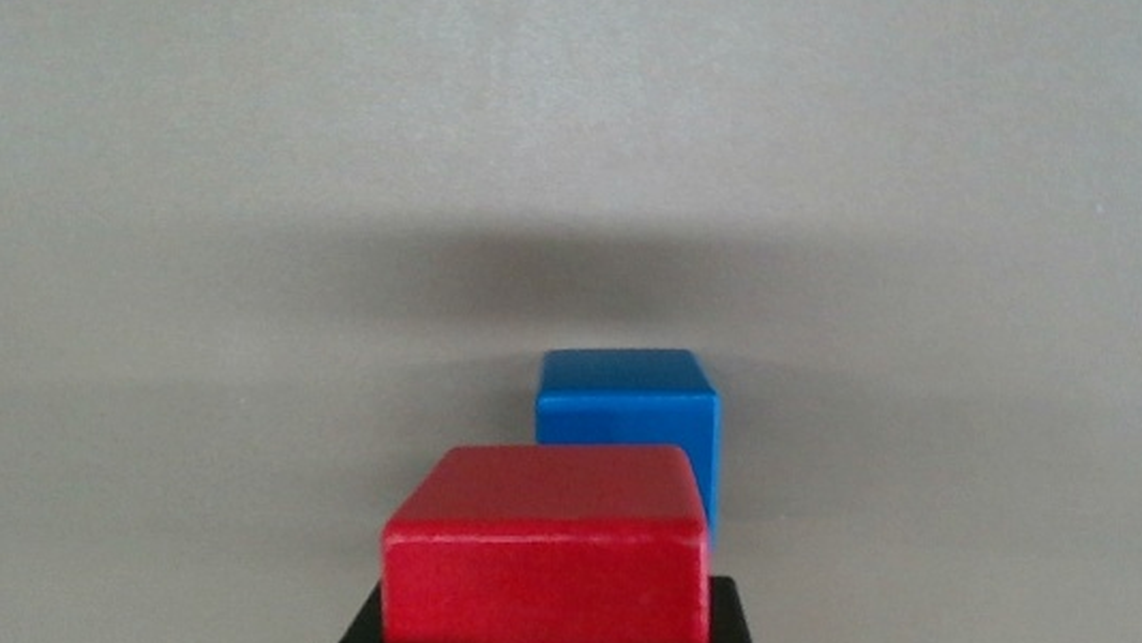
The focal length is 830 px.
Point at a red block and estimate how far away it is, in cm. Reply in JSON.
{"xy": [545, 614], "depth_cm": 12.7}
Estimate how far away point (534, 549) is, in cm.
12.7
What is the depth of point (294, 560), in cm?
27.4
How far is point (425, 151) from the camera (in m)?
0.252
